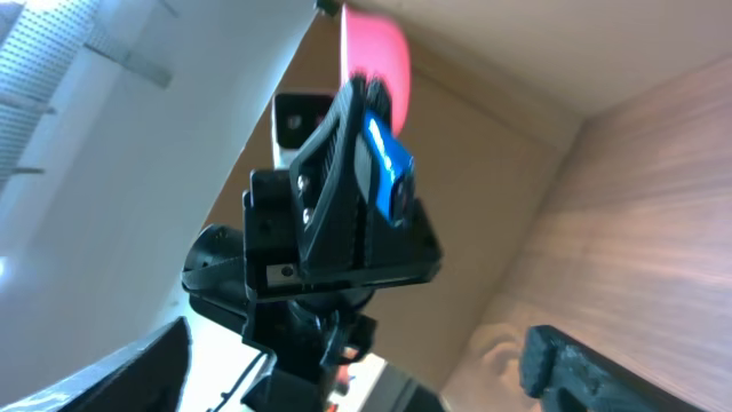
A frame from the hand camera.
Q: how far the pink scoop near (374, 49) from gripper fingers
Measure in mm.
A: 139
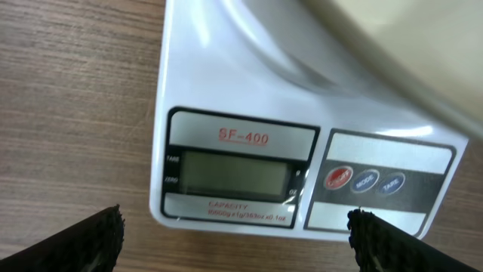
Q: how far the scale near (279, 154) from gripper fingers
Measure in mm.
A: 37
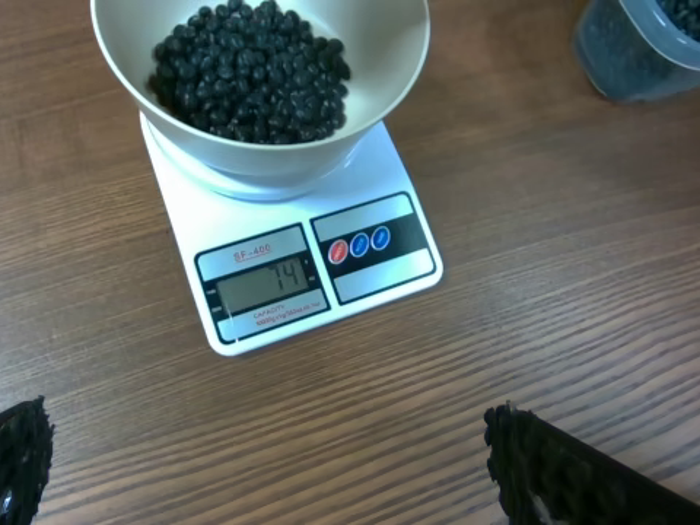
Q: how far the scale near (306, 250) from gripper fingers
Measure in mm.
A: 196
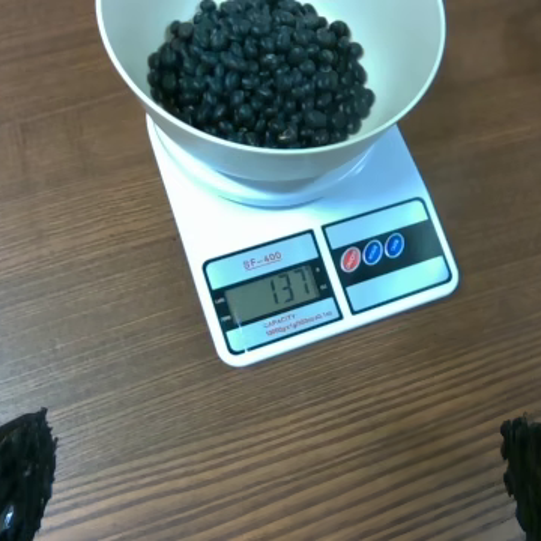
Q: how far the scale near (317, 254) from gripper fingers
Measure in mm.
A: 196
